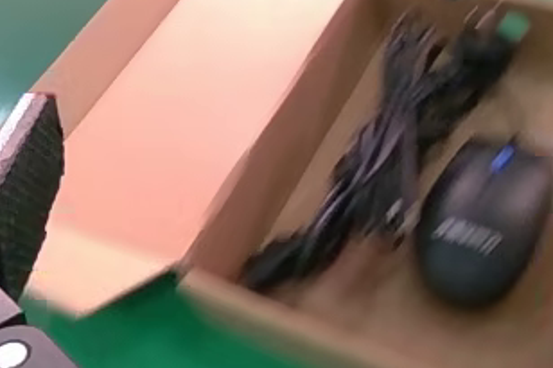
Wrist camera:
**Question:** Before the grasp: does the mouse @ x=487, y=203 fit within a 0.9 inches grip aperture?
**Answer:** No

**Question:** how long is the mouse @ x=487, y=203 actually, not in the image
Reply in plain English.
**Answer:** The physical length of the mouse @ x=487, y=203 comes to roughly 3.4 inches.

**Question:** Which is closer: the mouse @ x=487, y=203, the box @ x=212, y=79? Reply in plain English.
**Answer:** Out of the mouse @ x=487, y=203 and the box @ x=212, y=79, closest to the camera is the mouse.

